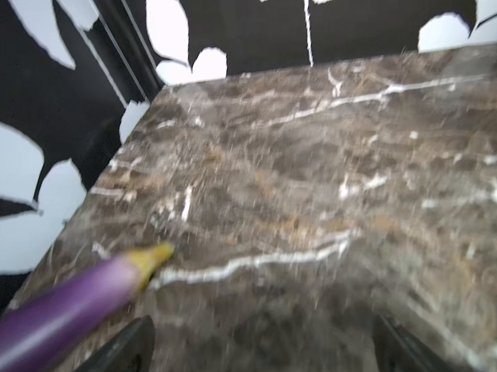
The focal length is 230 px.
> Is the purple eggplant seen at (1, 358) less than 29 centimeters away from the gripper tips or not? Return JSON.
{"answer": true}
